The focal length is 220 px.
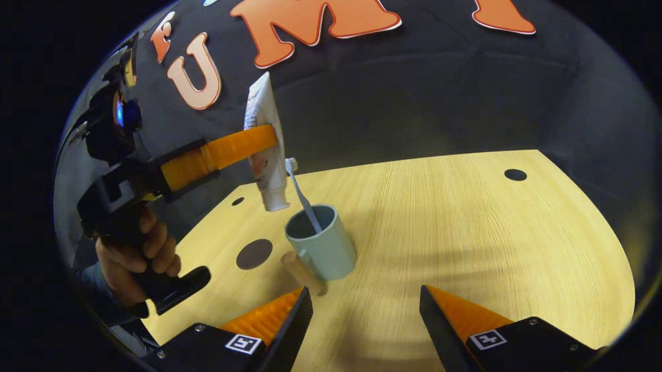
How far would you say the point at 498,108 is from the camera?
14.70 inches

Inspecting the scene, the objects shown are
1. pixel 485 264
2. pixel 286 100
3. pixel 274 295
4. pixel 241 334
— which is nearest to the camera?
pixel 241 334

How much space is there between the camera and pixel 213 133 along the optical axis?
684mm

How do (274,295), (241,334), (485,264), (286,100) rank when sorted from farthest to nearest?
1. (286,100)
2. (274,295)
3. (485,264)
4. (241,334)

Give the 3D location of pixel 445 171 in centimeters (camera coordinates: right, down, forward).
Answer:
(27.3, -4.3, 45.4)

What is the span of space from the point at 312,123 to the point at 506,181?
52.8 cm

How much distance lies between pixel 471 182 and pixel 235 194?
810 mm

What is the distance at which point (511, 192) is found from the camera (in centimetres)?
31.0

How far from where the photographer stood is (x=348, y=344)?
194mm

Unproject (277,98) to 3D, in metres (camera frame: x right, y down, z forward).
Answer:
(-0.164, -0.290, 0.554)

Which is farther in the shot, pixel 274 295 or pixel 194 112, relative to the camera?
pixel 194 112

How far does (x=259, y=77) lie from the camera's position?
51.8 cm

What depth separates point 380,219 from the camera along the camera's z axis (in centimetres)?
39.2

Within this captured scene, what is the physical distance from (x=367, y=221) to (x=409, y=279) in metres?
0.168

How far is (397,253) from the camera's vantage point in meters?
0.304

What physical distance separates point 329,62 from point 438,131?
1.142 ft

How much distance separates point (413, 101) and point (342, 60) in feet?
0.696

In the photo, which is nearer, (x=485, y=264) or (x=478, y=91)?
(x=485, y=264)

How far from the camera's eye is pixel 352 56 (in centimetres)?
42.7

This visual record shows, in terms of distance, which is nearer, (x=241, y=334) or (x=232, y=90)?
(x=241, y=334)

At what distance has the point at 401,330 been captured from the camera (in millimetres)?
187

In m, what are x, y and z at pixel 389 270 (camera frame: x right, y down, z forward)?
(0.084, 0.142, 0.280)

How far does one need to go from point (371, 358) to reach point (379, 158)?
54.3cm
